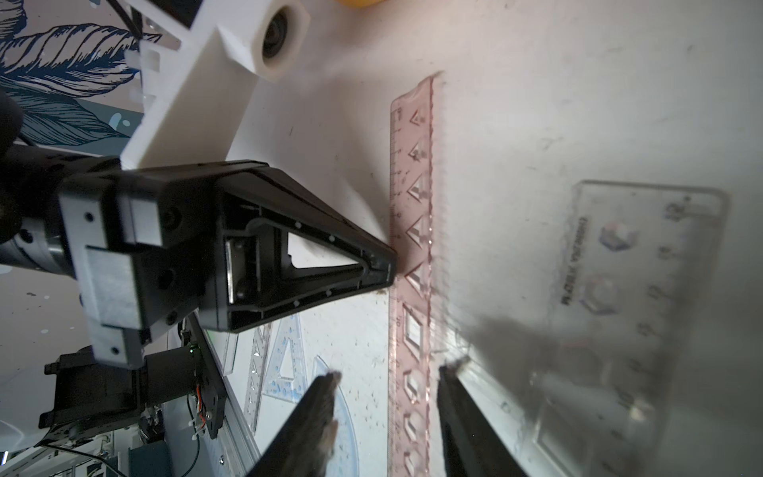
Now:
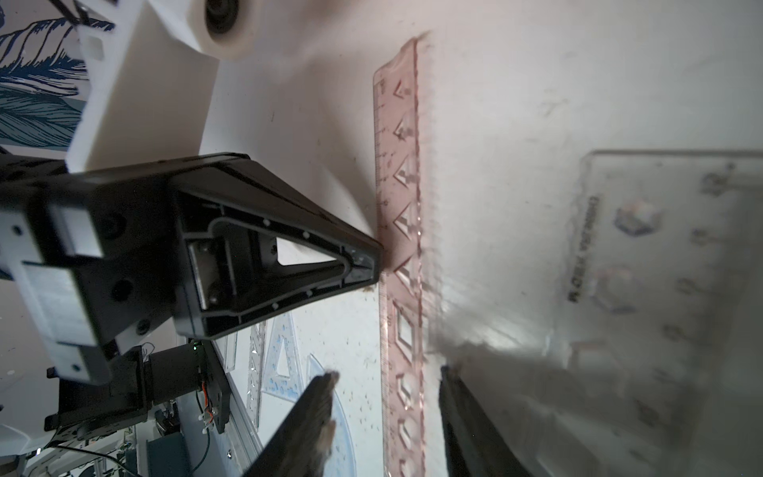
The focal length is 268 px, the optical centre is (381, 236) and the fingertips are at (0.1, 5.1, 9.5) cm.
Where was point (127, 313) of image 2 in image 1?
[166, 301]
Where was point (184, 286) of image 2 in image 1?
[215, 280]
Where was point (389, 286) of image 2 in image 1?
[400, 290]
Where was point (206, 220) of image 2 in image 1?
[245, 219]
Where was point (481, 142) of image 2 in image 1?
[487, 166]
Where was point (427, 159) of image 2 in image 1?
[439, 178]
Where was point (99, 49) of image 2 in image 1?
[157, 62]
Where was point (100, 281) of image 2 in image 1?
[150, 269]
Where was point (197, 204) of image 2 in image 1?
[236, 205]
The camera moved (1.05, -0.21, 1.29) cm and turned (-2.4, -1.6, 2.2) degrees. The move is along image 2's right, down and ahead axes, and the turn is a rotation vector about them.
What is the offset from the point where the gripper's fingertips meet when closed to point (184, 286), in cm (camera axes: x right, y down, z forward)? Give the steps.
Match in image 1: (215, 280)
Lens distortion: small
Corrected for the turn = (215, 280) rotated by (2.4, 1.6, -2.2) degrees = (228, 274)
Shift in x = 228 - 184 = 44 px
Pixels from centre = 228 - 381 = -153 px
Depth = (focal length * move right - pixels from centre * move ahead) / shift = (268 * 1.05 - (-153) * 1.29) / 44 = (281.4 - (-197.37)) / 44 = 478.77 / 44 = 10.9 cm
Right of the camera = (x - centre x) * depth / focal length = (184 - 381) * 10.9 / 268 = -8.0 cm
Down from the camera = (y - centre y) * depth / focal length = (286 - 236) * 10.9 / 268 = 2.0 cm
From the fingertips = (right, down, depth) - fingertips = (-8.0, 2.0, 10.9) - (0.1, 5.1, 9.5) = (-8.1, -3.1, 1.4) cm
Between the fingers? no
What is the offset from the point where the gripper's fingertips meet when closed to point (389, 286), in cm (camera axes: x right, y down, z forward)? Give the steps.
Match in image 1: (400, 290)
Lens distortion: small
Corrected for the turn = (400, 290) rotated by (2.4, 1.6, -2.2) degrees = (409, 278)
Shift in x = 409 - 389 = 20 px
Pixels from centre = 409 - 381 = 28 px
Depth = (focal length * move right - pixels from centre * move ahead) / shift = (268 * 1.05 - 28 * 1.29) / 20 = (281.4 - 36.12) / 20 = 245.28 / 20 = 12.3 cm
Right of the camera: about 0.4 cm
Down from the camera: about 2.1 cm
From the fingertips = (right, down, depth) - fingertips = (0.4, 2.1, 12.3) - (0.1, 5.1, 9.5) = (0.3, -3.0, 2.8) cm
Between the fingers? no
